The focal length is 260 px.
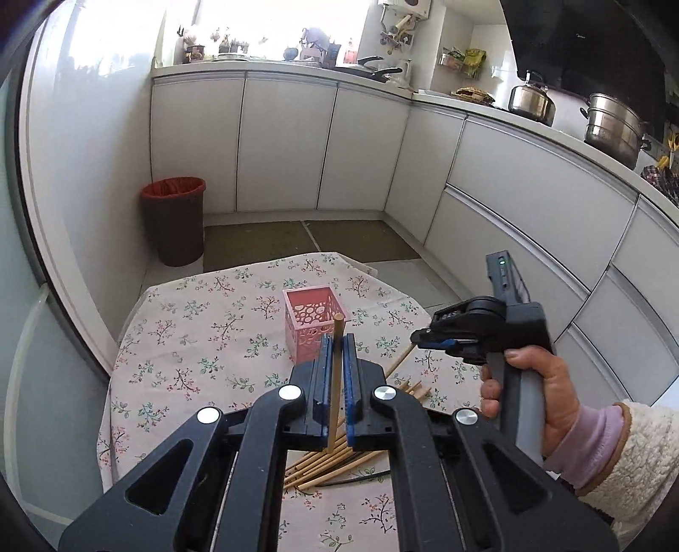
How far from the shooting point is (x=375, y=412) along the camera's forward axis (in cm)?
7.3

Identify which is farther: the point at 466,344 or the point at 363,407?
the point at 466,344

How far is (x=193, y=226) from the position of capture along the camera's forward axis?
2.802 feet

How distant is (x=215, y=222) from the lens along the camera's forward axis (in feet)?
3.723

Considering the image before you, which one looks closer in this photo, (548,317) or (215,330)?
(215,330)

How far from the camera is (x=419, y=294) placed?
40.55 inches

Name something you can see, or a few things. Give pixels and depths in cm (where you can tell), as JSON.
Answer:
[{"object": "floral tablecloth", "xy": [183, 340], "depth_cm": 37.0}, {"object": "pink perforated holder", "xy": [315, 323]}]

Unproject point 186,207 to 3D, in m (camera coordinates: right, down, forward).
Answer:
(-0.531, -0.243, 0.771)

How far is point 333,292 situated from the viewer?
1.247 ft

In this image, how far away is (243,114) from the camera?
2.829 feet

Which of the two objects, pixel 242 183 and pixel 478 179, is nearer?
pixel 478 179

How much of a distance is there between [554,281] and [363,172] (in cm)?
100.0

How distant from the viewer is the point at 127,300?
0.623 metres

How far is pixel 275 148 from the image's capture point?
1.016 m

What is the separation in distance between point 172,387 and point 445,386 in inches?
17.05

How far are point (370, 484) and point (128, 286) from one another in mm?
845

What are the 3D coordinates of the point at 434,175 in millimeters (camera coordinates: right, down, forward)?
(420, -452, 1044)

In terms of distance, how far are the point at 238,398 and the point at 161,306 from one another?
24.1cm
